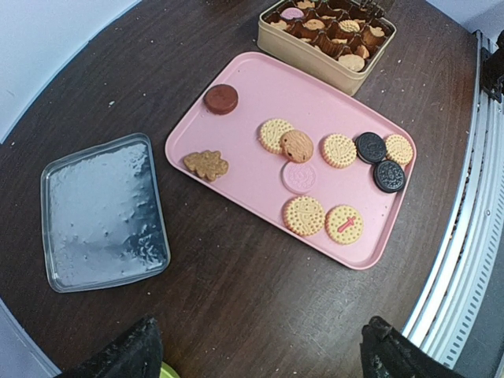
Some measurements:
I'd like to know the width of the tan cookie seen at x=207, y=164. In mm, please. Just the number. 38
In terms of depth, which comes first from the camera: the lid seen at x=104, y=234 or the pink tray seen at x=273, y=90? lid
